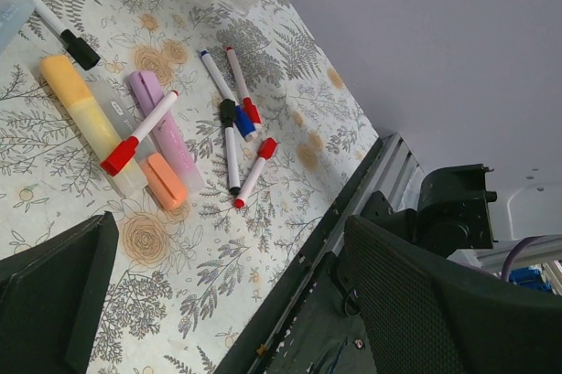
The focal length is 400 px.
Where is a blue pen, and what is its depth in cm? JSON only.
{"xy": [246, 128], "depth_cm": 41.9}
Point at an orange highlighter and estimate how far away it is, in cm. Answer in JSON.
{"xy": [62, 78], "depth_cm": 28.5}
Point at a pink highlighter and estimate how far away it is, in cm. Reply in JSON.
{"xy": [146, 88], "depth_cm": 33.8}
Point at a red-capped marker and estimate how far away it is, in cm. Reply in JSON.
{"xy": [267, 147], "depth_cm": 42.7}
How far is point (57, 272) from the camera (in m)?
0.098
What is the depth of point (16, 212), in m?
0.243
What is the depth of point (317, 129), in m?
0.538
